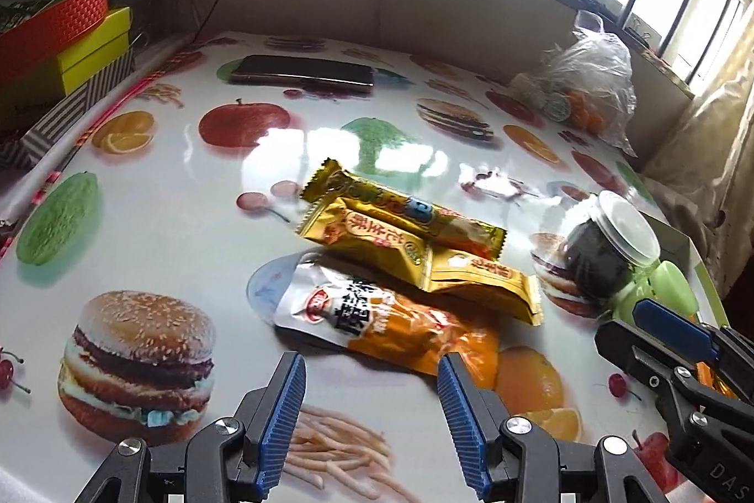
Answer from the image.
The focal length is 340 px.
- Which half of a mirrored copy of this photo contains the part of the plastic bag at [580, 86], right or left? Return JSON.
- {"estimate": "left"}
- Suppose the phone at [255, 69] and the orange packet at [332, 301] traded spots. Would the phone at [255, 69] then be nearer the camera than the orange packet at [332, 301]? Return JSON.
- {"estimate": "yes"}
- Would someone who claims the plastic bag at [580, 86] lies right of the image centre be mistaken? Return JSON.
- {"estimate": "no"}
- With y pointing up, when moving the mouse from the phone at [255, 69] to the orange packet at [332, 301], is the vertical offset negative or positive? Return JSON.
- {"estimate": "negative"}
